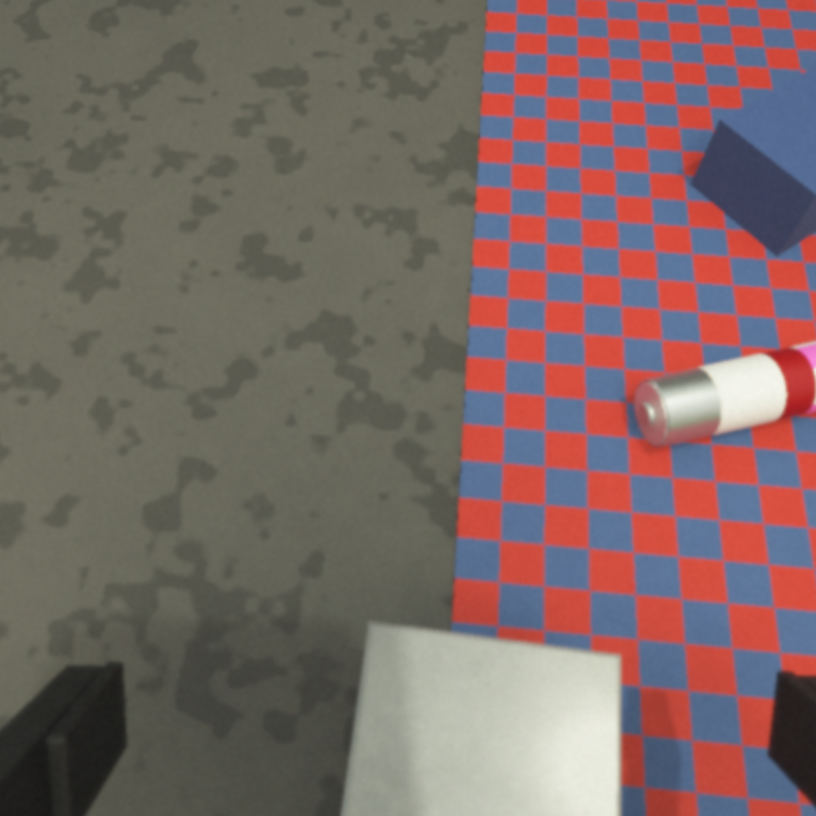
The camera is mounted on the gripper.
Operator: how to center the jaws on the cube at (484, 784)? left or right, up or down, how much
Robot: right: 0.005 m, down: 0.009 m
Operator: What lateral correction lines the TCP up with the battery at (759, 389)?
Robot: right: 0.066 m
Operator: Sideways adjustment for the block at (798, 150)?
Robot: right: 0.085 m
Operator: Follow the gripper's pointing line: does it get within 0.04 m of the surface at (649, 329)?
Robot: nope
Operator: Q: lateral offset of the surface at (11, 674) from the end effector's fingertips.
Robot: left: 0.077 m
